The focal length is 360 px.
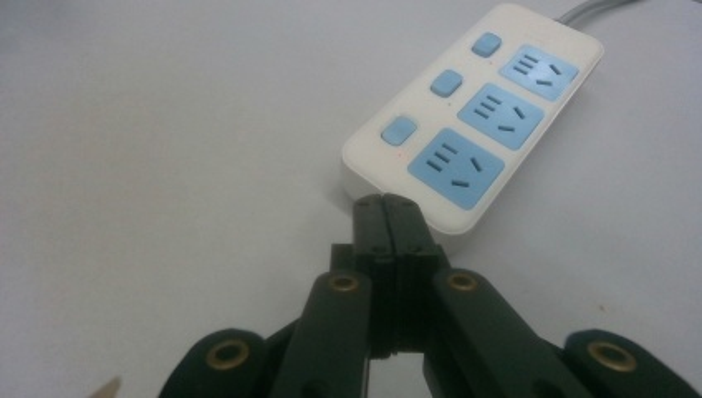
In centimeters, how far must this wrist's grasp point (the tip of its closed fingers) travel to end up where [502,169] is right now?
8.2

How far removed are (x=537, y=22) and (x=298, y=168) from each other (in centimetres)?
17.0

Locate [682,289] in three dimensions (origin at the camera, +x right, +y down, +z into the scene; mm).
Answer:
(157, 43, 169)

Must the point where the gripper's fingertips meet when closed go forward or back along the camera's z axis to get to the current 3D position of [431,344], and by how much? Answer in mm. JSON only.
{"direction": "back", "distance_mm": 37}

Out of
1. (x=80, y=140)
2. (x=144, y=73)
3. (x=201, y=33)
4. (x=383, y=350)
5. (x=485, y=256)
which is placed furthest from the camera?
(x=201, y=33)

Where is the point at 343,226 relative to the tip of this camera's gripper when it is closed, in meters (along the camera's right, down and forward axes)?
(-0.012, 0.007, 0.071)

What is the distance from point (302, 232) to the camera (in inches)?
7.12

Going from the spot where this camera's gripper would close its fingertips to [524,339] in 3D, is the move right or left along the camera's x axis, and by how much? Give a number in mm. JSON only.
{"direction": "right", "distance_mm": 19}

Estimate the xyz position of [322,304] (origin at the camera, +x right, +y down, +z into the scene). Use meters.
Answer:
(-0.005, 0.019, 0.066)

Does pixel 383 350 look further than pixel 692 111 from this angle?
No

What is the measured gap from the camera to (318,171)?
199mm

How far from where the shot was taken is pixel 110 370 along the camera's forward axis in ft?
0.49

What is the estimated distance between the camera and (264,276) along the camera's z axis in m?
0.17

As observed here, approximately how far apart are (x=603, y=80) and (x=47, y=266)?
1.111 feet

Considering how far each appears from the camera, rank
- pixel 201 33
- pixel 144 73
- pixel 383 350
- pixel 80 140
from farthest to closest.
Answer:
pixel 201 33
pixel 144 73
pixel 80 140
pixel 383 350

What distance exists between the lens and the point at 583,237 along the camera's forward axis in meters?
0.18

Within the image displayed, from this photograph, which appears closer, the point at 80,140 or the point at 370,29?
the point at 80,140

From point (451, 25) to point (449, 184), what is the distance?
16.1 centimetres

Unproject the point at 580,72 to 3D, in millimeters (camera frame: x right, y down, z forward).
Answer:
(127, -70, 197)

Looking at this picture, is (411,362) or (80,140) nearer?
(411,362)

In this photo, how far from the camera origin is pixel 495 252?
0.18 m

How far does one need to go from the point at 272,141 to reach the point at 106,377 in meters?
0.14

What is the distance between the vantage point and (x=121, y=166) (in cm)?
19.9

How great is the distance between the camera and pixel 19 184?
0.19 meters

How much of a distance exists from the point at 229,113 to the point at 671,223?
25.2cm

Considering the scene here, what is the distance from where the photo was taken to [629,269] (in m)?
0.17

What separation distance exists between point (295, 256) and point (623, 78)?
9.57 inches
